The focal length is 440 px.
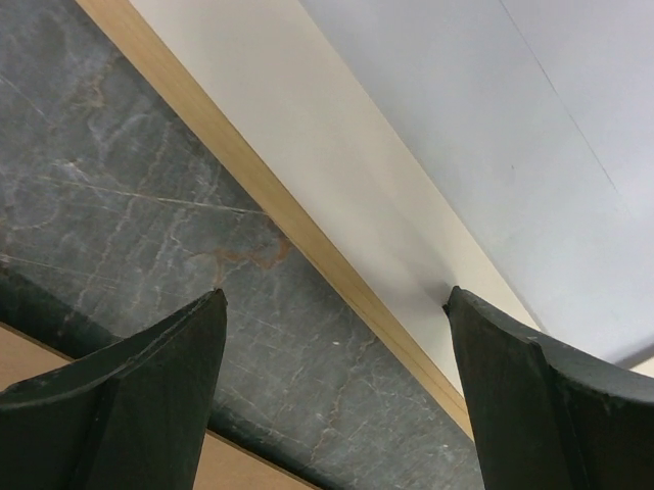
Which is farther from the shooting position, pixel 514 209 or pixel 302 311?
pixel 302 311

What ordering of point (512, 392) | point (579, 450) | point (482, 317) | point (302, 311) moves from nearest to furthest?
point (579, 450), point (512, 392), point (482, 317), point (302, 311)

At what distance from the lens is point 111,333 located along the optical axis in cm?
19.4

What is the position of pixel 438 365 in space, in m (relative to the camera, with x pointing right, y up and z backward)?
(0.042, -0.045, -0.163)

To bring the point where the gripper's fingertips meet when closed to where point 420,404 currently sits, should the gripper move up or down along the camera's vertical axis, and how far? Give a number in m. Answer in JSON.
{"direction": "down", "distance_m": 0.049}

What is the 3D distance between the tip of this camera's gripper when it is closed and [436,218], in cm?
4.4

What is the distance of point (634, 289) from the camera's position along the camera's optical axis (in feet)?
0.498

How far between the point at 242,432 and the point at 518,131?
0.172m

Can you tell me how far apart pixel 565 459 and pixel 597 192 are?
3.96 inches

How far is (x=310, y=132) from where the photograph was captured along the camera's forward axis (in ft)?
0.465

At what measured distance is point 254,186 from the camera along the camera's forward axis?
14.4 cm

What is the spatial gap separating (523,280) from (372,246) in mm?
56

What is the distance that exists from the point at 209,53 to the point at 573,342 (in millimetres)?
162

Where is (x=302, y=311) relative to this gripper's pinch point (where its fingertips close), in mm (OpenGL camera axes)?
(-13, -8, -28)

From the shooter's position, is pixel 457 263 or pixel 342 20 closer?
pixel 342 20

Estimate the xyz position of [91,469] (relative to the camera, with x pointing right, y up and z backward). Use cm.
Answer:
(-3.7, -3.5, -7.0)

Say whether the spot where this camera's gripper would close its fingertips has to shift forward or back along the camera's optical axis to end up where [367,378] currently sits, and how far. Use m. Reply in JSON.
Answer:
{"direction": "forward", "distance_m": 0.036}

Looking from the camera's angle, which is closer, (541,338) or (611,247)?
(541,338)

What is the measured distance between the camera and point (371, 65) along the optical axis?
5.34 inches

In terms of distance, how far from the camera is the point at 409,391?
7.29 inches

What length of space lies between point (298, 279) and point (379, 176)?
5.3 centimetres

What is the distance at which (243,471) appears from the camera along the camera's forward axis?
198 millimetres

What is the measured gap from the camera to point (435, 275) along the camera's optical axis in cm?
15.6

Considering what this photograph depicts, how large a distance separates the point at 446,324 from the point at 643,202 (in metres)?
0.077

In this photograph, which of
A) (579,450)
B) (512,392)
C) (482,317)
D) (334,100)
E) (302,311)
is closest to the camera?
(579,450)

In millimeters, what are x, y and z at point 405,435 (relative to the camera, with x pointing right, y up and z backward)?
(35, -85, -194)

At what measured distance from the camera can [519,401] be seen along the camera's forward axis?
9.1cm
